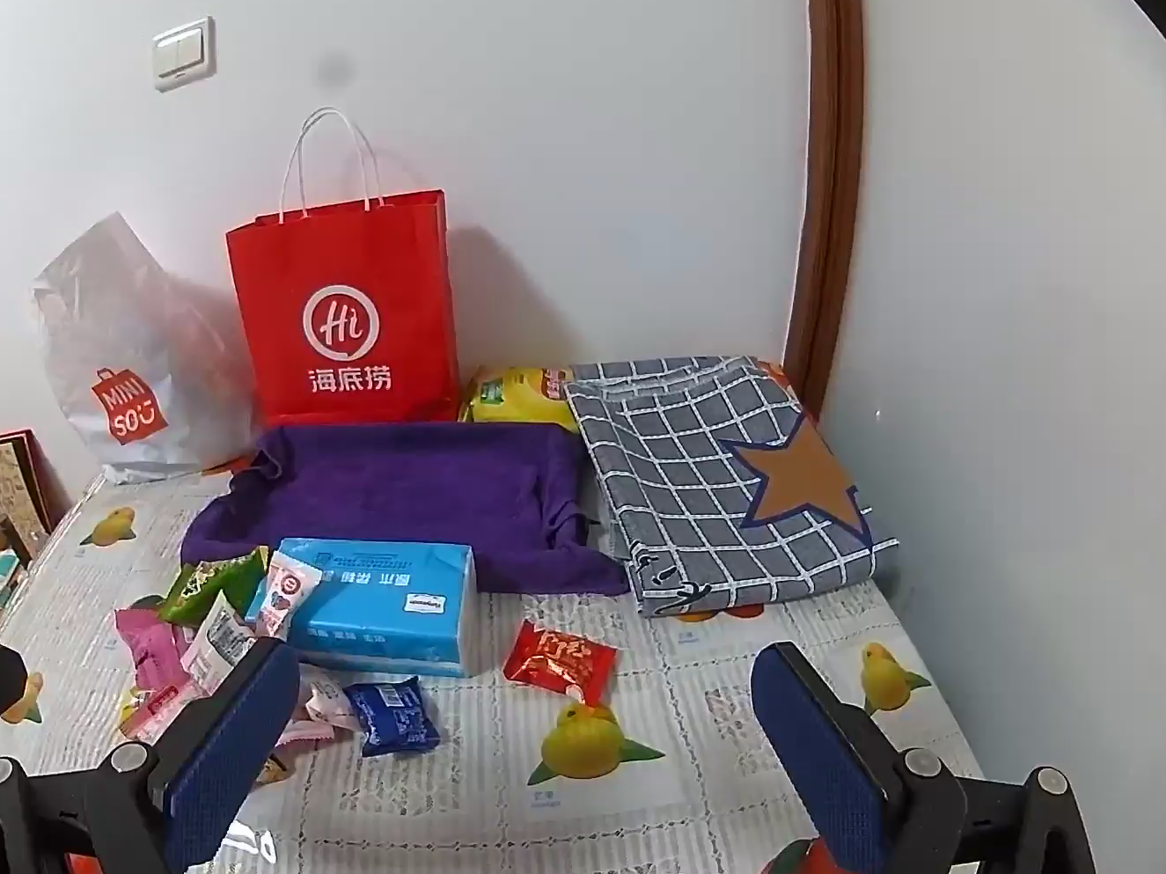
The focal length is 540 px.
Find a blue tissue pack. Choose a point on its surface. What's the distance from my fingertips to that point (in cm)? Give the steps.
Where the fingertips would meet: at (530, 638), depth: about 12.9 cm
Blue tissue pack: at (390, 606), depth: about 34.3 cm
Ahead = object depth - fingertip depth = 34.3 - 12.9 = 21.4 cm
Right of the fingertips: about -9.0 cm
Down from the fingertips: about 4.1 cm
Straight-line distance = sqrt(ahead^2 + right^2 + down^2) = sqrt(21.4^2 + (-9.0)^2 + 4.1^2) = 23.6 cm
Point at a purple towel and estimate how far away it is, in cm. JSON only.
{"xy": [493, 488], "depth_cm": 53.4}
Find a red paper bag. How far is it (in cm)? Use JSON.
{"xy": [341, 289], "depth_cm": 49.6}
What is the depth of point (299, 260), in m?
0.47
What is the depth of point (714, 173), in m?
0.56
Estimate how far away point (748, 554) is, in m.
0.43
